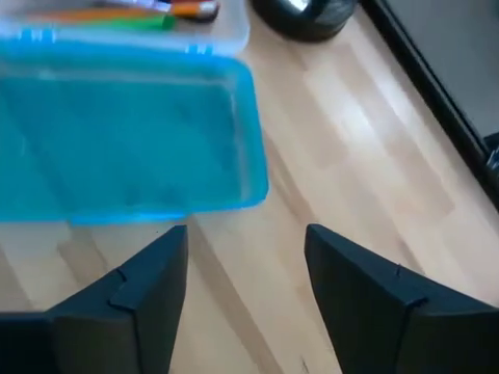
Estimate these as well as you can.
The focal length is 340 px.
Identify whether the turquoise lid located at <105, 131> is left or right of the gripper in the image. Should be left.
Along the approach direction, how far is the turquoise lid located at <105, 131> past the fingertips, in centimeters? Estimated 17.9cm.
